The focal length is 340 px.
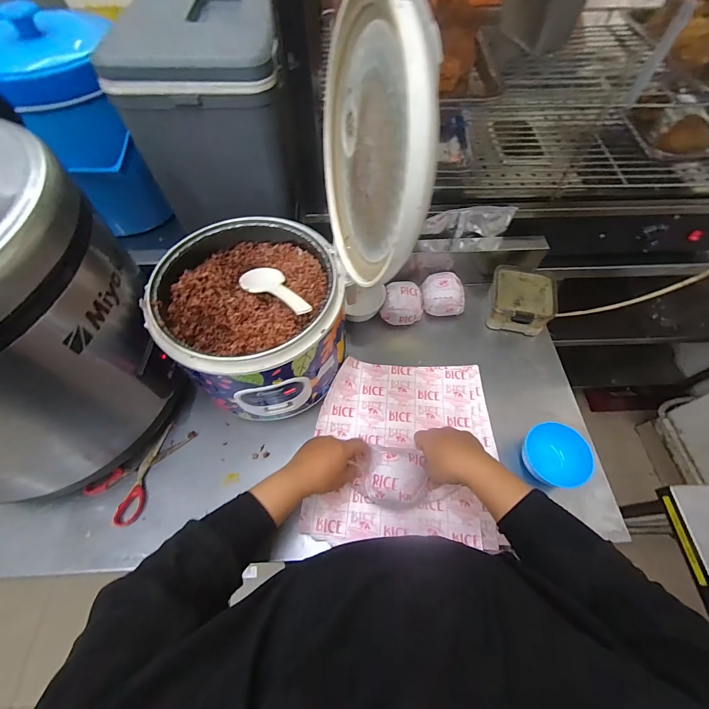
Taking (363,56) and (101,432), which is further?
(101,432)

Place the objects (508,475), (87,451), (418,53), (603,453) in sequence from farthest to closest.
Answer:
(603,453)
(87,451)
(508,475)
(418,53)

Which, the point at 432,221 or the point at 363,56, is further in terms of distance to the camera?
the point at 432,221

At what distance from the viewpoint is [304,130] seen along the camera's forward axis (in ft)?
1.585

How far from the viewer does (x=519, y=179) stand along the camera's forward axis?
0.664 meters

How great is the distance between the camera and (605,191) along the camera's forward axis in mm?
623

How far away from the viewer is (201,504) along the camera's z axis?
0.511 m

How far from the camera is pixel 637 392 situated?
1.325 meters

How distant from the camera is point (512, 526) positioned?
38.4 cm

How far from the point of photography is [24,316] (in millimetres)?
306

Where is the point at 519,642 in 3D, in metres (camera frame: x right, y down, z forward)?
(0.106, 0.186, 0.222)

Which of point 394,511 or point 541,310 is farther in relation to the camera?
point 541,310

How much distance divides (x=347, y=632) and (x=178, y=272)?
1.476 ft

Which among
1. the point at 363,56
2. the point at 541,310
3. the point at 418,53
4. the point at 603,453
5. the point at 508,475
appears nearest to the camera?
the point at 418,53

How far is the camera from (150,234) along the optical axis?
728 mm

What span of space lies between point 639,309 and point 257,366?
3.918 ft

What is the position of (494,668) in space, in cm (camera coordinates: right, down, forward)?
(8.4, 18.8, 20.6)

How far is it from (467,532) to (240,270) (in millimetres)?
506

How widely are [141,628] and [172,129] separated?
61.0cm

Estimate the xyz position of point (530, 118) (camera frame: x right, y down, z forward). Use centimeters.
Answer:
(39.6, -53.1, 77.3)

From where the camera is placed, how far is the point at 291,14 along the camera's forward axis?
0.391m

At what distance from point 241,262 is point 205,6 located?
424 millimetres

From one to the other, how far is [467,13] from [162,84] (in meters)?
0.471
